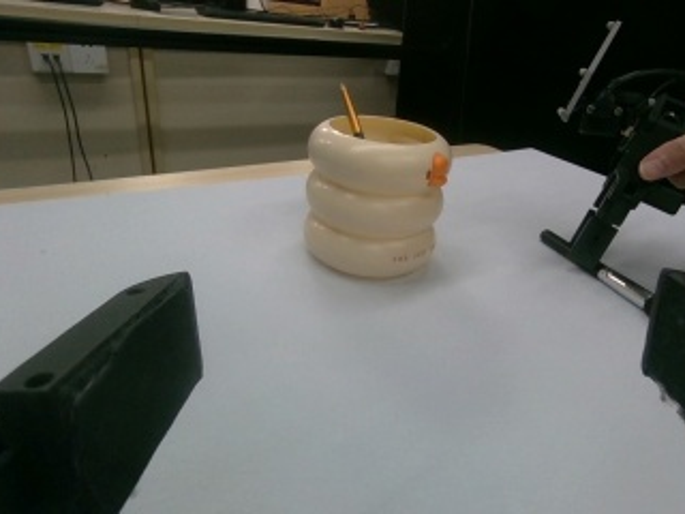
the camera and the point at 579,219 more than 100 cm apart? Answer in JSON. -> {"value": false}
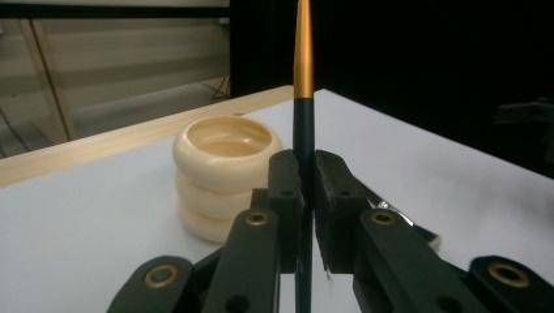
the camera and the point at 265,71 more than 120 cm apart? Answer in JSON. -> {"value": true}
